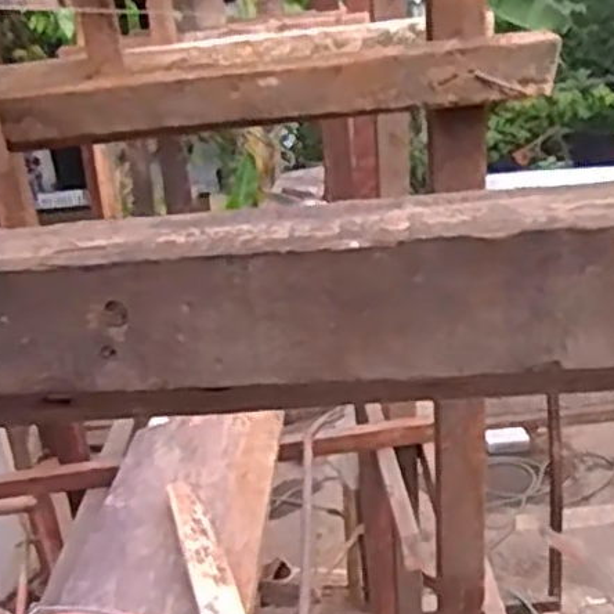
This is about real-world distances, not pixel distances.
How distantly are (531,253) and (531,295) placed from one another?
11mm

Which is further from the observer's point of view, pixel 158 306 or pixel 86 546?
pixel 86 546

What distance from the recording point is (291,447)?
1.792 metres

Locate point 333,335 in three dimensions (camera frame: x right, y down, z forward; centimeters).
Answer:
(0.7, 0.8, 24.6)

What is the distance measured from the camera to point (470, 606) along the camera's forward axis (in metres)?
1.133

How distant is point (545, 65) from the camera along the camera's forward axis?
89.7 centimetres

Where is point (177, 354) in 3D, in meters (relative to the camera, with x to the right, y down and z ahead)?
(-0.035, 0.013, 0.247)

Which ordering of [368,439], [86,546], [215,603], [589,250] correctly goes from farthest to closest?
[368,439], [86,546], [215,603], [589,250]

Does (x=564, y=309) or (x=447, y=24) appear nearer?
(x=564, y=309)

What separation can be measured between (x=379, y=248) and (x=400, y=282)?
0.011 m

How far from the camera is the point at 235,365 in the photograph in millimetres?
248

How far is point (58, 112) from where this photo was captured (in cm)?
90.6

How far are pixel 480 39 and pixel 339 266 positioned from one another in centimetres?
72.0

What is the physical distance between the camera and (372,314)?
0.244 m

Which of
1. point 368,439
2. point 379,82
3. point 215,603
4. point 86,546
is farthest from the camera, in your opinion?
point 368,439

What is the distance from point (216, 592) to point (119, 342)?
1064mm

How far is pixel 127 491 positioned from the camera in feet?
5.154

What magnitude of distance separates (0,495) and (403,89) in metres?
1.324

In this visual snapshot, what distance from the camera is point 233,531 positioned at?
4.718 ft

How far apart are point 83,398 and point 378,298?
0.090 metres

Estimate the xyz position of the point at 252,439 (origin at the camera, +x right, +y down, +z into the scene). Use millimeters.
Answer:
(-104, 252, 1726)

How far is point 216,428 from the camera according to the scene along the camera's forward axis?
5.759 ft

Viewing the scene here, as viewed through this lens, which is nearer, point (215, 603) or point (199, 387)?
point (199, 387)
